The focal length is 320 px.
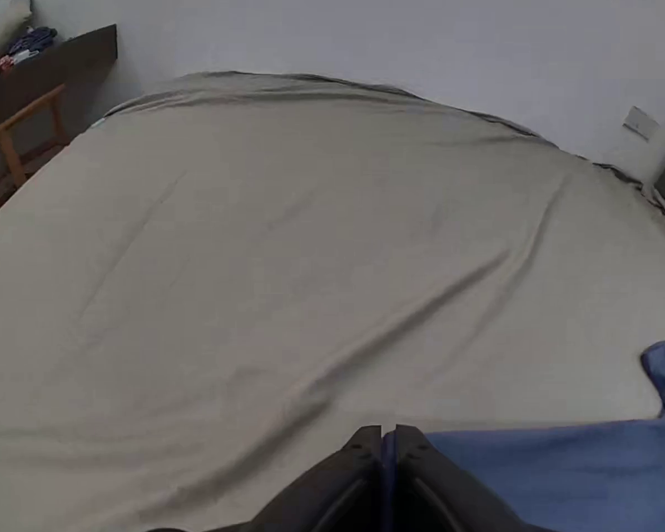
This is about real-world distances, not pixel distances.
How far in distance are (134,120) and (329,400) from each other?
78.8 centimetres

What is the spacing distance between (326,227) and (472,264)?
192 mm

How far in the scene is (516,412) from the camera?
238 mm

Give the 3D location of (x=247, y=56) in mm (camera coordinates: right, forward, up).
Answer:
(-308, 900, 696)

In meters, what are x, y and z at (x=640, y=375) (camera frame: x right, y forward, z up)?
(0.407, 0.263, -0.141)

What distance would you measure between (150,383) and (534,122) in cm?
124.8

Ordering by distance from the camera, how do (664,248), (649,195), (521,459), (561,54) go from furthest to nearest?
(649,195), (561,54), (664,248), (521,459)

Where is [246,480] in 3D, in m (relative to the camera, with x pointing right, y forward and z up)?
(-0.070, 0.192, -0.153)

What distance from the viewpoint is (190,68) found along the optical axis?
0.933 meters

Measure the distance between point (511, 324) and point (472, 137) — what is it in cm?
60.4

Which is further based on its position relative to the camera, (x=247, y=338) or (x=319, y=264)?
(x=319, y=264)

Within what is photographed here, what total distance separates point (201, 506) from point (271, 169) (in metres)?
0.447

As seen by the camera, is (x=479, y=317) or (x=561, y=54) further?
(x=561, y=54)

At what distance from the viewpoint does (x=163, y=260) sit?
0.337m

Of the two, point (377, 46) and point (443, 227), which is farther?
point (377, 46)

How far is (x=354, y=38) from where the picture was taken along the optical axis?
82.7 centimetres

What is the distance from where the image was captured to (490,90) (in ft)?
2.829

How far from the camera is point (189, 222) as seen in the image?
384mm

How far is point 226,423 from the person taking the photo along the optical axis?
22.2cm

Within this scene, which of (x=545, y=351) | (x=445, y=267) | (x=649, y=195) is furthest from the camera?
(x=649, y=195)

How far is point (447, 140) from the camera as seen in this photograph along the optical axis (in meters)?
0.678

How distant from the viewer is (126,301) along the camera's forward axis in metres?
0.294

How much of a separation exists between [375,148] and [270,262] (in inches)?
14.14
